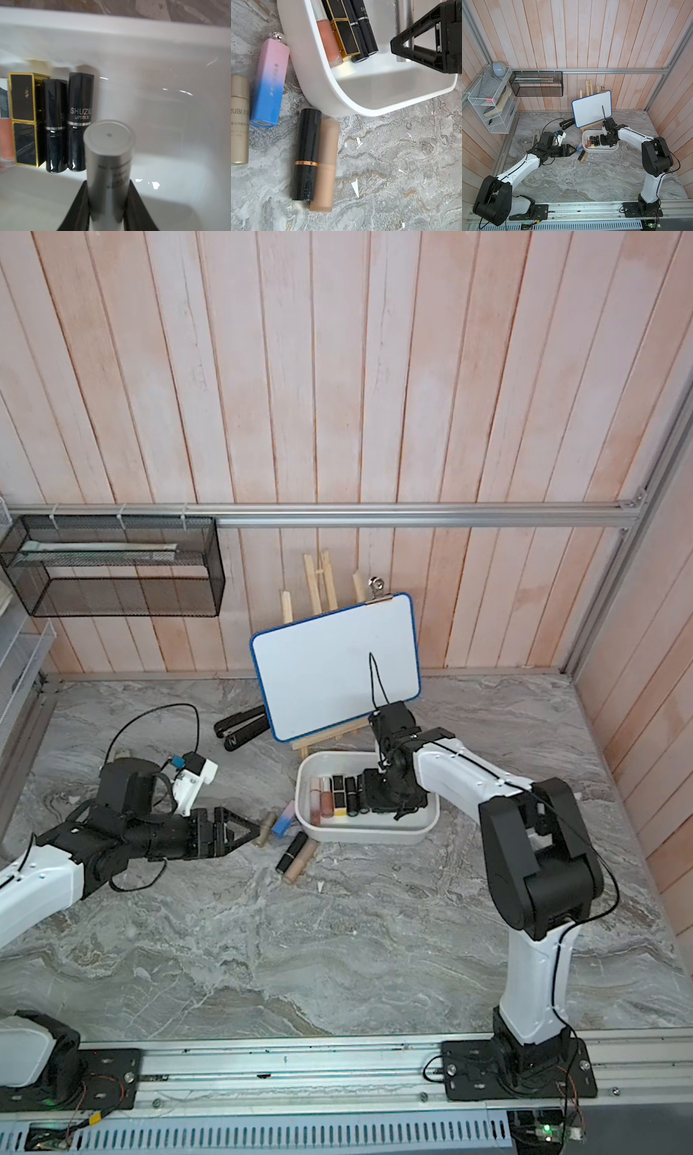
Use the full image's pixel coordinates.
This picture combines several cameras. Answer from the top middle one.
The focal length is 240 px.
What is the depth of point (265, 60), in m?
0.20
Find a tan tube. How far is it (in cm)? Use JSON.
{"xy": [325, 165], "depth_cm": 22.3}
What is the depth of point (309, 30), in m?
0.18
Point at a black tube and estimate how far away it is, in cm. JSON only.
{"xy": [307, 154], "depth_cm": 21.3}
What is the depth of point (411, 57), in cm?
27.4
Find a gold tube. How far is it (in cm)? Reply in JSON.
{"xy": [233, 118], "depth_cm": 17.4}
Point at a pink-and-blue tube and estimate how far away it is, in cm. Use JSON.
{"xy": [268, 87], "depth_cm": 19.6}
